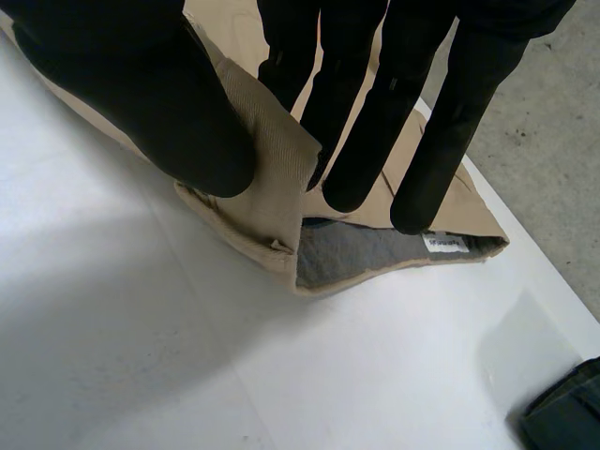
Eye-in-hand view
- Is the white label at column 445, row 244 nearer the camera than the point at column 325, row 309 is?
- No.
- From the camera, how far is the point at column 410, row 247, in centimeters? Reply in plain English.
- Measured from the camera, the point at column 410, row 247 is 28.9 centimeters away.
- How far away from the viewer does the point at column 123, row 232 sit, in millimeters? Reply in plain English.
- In camera coordinates, the point at column 123, row 232 has a depth of 155 millimeters.
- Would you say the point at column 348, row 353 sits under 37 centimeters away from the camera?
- Yes.
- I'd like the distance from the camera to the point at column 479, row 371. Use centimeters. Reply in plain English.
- Relative to the camera, the point at column 479, row 371 sits at a depth of 25.7 centimeters.
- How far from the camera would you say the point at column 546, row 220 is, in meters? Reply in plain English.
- The range from the camera to the point at column 546, row 220 is 0.540 meters.
